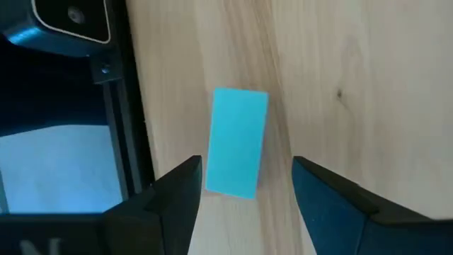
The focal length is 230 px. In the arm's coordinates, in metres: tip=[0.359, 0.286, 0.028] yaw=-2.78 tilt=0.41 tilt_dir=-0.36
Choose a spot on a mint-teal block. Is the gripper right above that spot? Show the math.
Mint-teal block: pixel (238, 142)
Going straight down, the gripper lands at: (254, 156)
Gap right in the image ≈ -0.009 m
Gap up in the image ≈ 0.008 m
Image right, in the arm's axes = (cos(yaw), sin(yaw)) = (cos(-2.78), sin(-2.78)) = (-0.935, -0.354)
Image up, in the arm's axes = (-sin(yaw), cos(yaw)) = (0.354, -0.935)
Move = gap right × image right + gap up × image up = -0.009 × (-0.935, -0.354) + 0.008 × (0.354, -0.935) = (0.011, -0.004) m
New position = tip + move = (0.359, 0.286) + (0.011, -0.004) = (0.370, 0.282) m
Length of the move = √(0.011² + (-0.004)²) = 0.012 m
Lined up (within 0.02 m)? 0.012 < 0.02, so yes
